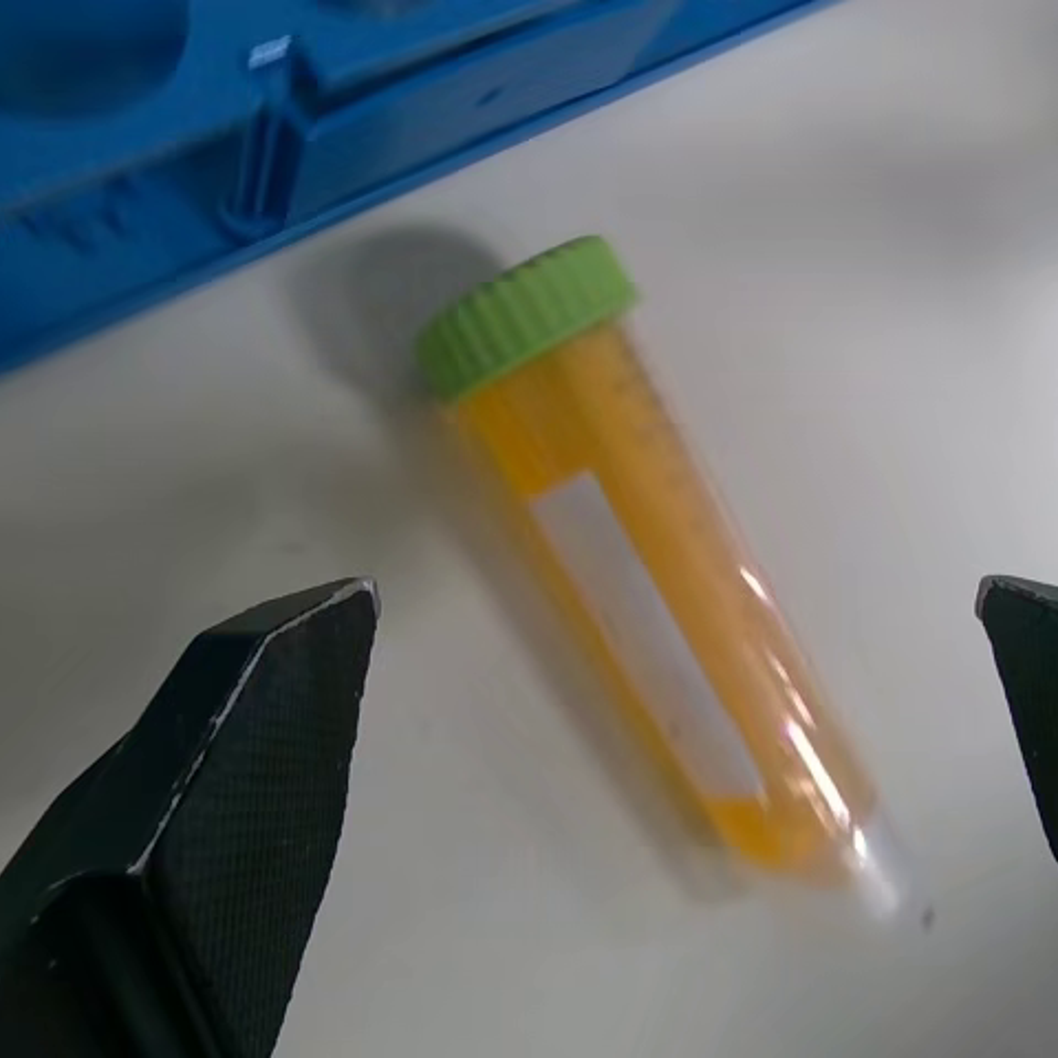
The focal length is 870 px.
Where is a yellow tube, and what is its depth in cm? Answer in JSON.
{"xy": [655, 574], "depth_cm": 14.3}
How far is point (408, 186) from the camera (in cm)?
14.7
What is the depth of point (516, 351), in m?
0.130
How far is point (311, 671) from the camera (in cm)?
8.2
